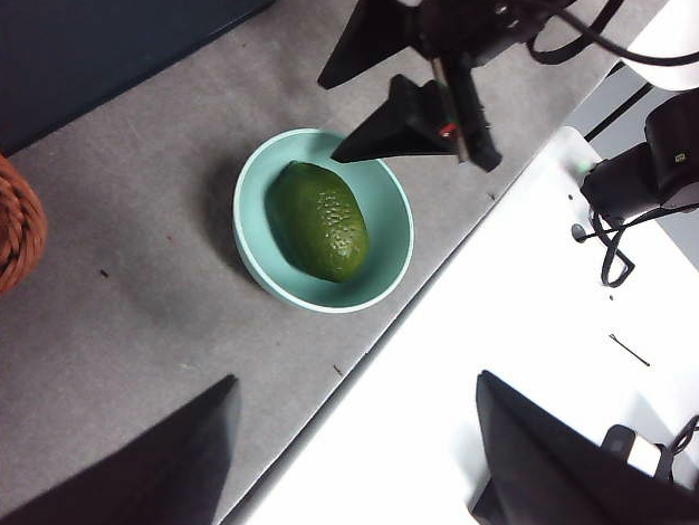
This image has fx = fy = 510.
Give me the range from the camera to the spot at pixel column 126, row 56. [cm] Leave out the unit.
34.3

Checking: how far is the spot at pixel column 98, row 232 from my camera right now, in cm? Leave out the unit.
30.7

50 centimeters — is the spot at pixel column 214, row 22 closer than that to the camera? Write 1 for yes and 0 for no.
1

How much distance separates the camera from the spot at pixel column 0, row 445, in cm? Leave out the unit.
26.1

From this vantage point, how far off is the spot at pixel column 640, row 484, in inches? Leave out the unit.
2.9

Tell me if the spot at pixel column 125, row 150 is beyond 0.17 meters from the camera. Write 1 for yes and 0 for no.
1

